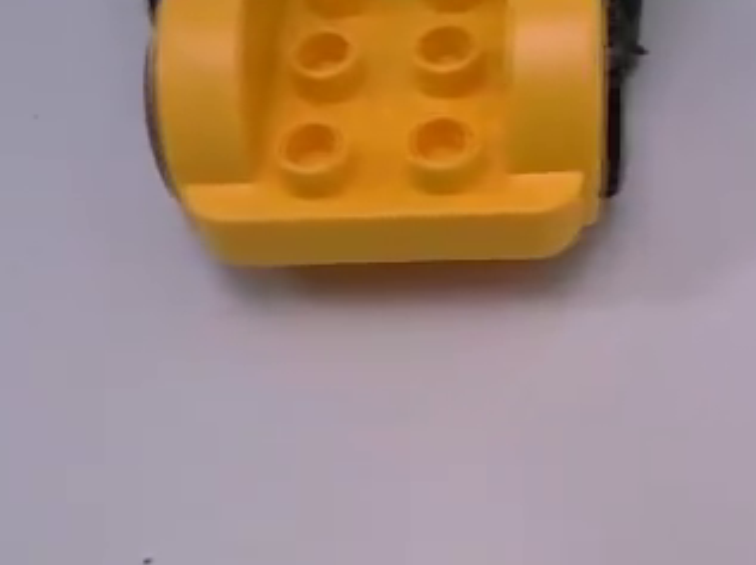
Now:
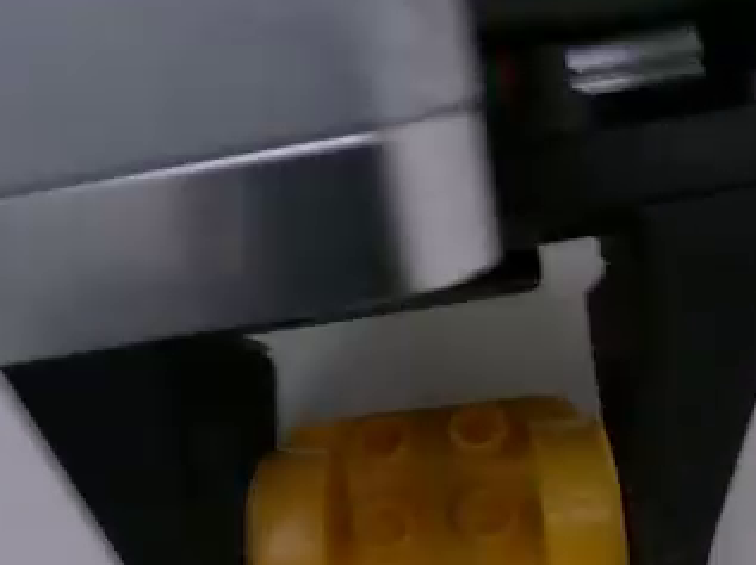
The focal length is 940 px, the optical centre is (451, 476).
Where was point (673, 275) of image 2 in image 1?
out of view
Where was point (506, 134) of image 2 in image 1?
out of view
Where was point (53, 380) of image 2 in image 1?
out of view
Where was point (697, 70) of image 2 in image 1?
out of view
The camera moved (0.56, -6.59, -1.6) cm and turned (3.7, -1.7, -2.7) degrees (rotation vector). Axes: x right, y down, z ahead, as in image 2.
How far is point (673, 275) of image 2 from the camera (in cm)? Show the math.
Match in image 1: out of view, so can't triangulate
Depth by eye ≈ 10.4 cm
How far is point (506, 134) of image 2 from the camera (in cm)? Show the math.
Match in image 1: out of view, so can't triangulate
Depth by eye ≈ 10.0 cm
